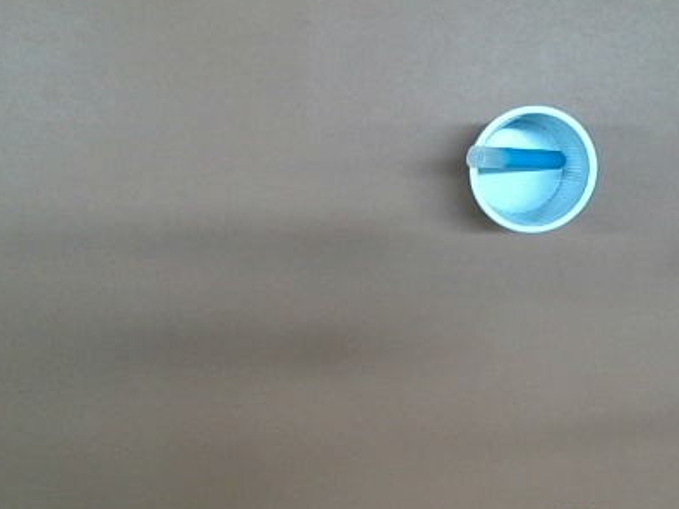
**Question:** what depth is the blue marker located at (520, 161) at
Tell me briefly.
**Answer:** Maybe 52 centimetres.

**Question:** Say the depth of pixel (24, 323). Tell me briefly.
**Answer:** About 64 centimetres from the camera.

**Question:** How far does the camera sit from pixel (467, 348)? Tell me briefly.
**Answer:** 59 centimetres or so.

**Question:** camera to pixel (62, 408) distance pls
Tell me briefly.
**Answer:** Pixel (62, 408) sits about 66 centimetres away.

